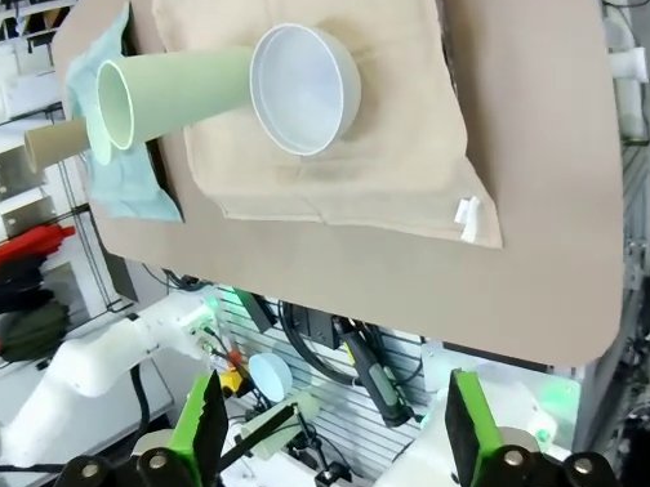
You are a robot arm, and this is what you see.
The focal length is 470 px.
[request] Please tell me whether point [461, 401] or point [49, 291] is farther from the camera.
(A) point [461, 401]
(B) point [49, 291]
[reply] B
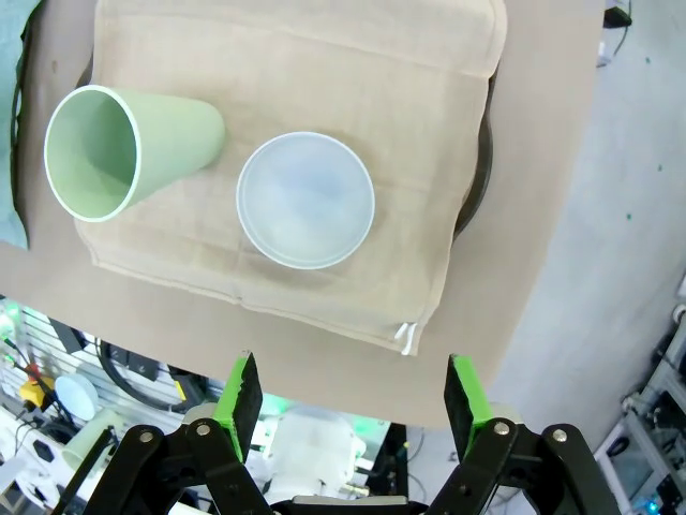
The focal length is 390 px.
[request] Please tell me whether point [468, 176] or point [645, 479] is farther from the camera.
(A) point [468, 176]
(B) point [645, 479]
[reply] B
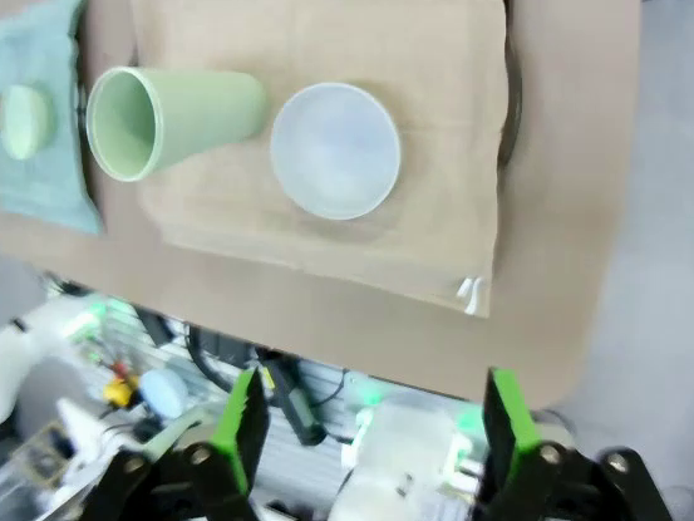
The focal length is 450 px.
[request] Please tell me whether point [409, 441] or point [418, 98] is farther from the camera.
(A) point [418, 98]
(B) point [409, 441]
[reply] B
